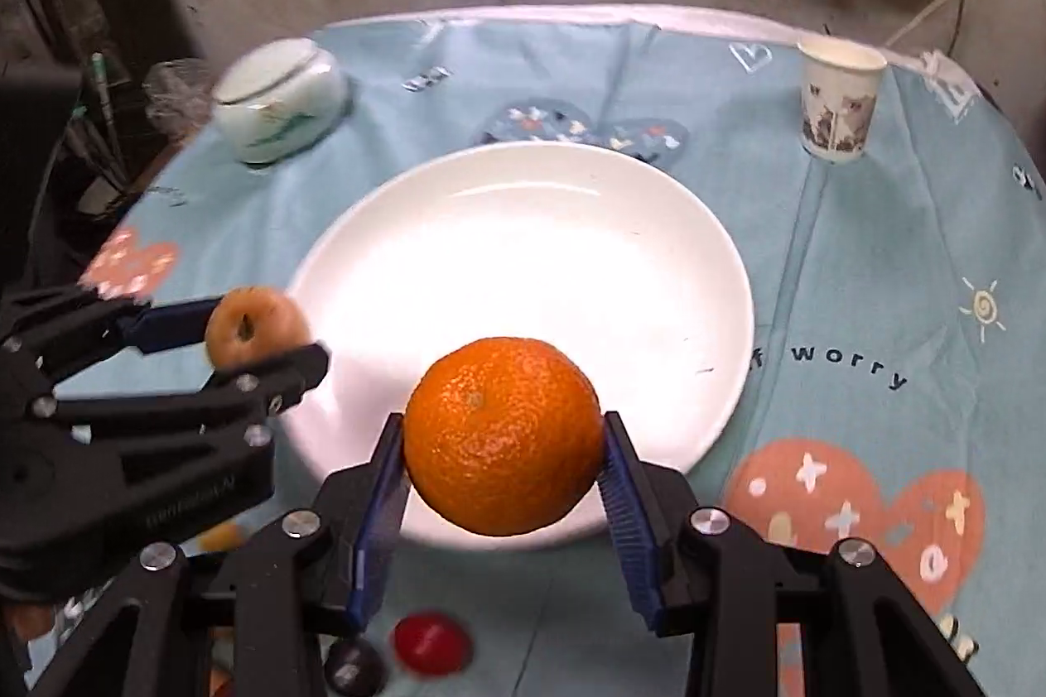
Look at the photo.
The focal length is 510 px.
3 inches wide hole, the orange at (x=503, y=423) pass or not -> yes
In the actual world, the orange at (x=503, y=423) is how far from the white oval plate at (x=576, y=247) in inches? -> roughly 8.6 inches
I need to know which is nearer the camera, the orange at (x=503, y=423) or the white oval plate at (x=576, y=247). -> the orange
